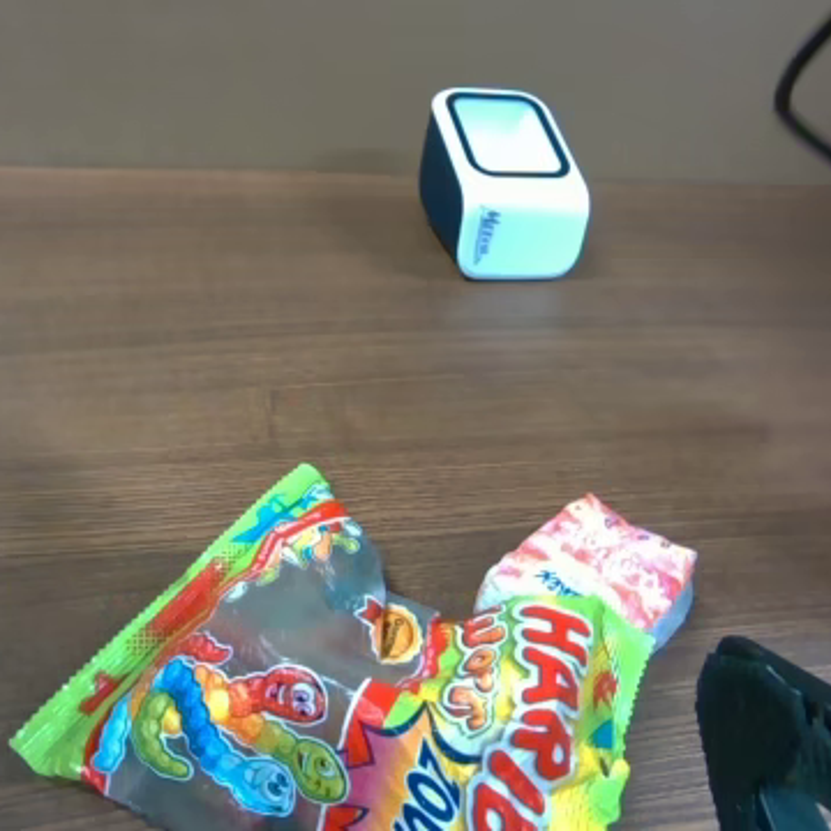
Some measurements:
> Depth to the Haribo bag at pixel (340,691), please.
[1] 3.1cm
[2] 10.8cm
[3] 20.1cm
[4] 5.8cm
3
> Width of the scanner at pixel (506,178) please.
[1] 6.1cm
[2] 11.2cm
2
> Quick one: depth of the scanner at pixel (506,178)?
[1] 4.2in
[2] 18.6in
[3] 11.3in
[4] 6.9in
2
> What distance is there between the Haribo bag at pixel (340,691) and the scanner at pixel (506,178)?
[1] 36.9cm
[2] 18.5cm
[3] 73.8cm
1
